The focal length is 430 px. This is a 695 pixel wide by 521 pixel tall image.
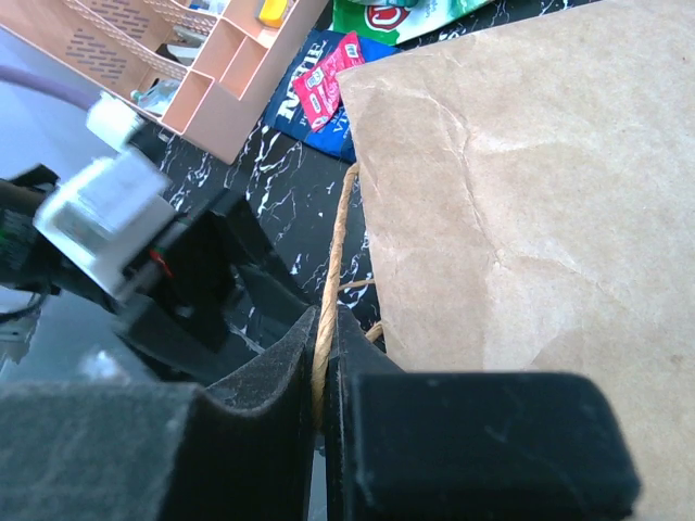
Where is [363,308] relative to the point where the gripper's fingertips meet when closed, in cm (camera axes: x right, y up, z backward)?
(2.4, -3.0, -30.0)

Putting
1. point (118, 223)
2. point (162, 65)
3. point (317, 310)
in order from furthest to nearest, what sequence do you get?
point (162, 65)
point (118, 223)
point (317, 310)

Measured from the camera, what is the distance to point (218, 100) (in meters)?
0.55

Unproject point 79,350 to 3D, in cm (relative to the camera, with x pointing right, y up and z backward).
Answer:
(-43.6, -13.9, -68.6)

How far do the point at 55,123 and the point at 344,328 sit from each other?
2.764 ft

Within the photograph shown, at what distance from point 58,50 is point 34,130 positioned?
15.0cm

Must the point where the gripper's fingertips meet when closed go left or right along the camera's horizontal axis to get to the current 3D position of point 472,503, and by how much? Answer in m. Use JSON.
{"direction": "right", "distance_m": 0.017}

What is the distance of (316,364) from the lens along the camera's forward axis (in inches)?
3.60

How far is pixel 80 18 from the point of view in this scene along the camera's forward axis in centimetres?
65.4

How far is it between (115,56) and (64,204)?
67.8 centimetres

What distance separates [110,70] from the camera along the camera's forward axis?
0.72 m

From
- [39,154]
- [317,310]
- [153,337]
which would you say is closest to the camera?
[317,310]

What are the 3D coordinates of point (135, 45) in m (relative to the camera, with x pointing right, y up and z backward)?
(-0.317, 0.327, -0.629)

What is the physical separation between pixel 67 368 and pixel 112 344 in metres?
0.12

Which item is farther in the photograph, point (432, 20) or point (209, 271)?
point (432, 20)

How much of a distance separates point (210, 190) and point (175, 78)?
0.790 feet

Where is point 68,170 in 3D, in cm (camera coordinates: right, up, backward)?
(-51.4, 17.2, -77.8)

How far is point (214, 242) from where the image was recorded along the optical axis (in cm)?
25.7

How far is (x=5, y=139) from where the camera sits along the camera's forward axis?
2.267 feet

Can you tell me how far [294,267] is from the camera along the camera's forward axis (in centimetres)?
50.8

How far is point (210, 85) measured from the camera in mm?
533

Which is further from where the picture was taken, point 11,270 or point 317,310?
point 11,270

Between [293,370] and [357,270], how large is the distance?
0.38m

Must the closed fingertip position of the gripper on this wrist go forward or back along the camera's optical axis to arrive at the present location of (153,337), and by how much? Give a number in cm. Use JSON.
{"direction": "forward", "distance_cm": 6.3}

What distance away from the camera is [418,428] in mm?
32

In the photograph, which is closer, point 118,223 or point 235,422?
point 235,422

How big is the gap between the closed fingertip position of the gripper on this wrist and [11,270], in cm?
19.3
